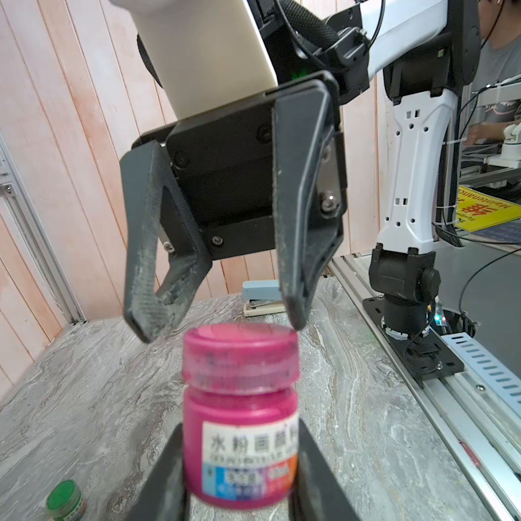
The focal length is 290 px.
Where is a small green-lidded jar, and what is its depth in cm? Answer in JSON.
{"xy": [65, 497], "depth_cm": 33.3}
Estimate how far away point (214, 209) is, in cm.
15.2
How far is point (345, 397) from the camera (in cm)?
40.6
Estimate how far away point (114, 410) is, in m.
0.48
